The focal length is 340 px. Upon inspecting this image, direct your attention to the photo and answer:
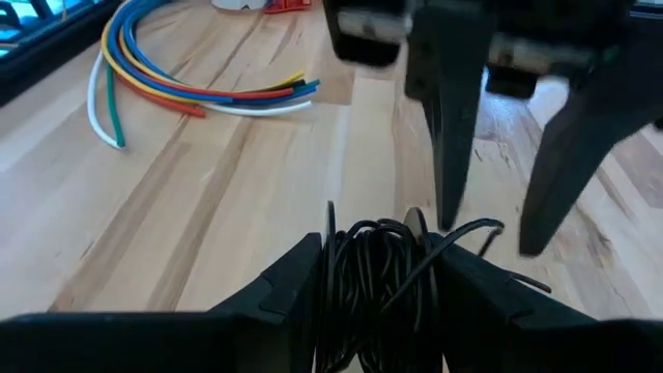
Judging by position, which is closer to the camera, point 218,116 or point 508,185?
point 508,185

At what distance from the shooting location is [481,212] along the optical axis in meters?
0.223

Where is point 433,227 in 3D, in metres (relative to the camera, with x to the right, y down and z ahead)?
(0.062, 0.024, 0.211)

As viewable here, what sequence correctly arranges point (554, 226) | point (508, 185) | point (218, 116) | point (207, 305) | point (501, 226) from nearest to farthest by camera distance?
1. point (554, 226)
2. point (207, 305)
3. point (501, 226)
4. point (508, 185)
5. point (218, 116)

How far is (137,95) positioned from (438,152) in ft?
0.893

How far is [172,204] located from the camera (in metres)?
0.210

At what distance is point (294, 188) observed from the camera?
8.95 inches

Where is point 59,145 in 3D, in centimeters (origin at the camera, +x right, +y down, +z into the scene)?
(-19.9, -3.2, 24.0)

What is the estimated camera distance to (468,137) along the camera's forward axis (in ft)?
0.406

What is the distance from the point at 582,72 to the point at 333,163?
6.06 inches

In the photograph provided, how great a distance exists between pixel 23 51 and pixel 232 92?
7.52 inches

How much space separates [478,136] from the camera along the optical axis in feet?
0.922

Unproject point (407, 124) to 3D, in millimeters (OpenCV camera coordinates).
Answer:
(62, -55, 285)

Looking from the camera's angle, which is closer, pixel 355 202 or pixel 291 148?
pixel 355 202

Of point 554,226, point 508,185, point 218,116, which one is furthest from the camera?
point 218,116

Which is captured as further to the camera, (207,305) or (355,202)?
(355,202)

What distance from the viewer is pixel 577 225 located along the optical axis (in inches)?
8.68

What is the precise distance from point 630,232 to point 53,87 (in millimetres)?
460

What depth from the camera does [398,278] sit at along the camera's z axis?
0.310ft

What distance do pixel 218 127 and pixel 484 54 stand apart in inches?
8.12

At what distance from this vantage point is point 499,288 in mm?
65

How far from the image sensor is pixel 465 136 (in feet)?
0.407

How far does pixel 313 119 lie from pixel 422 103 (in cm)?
13.2
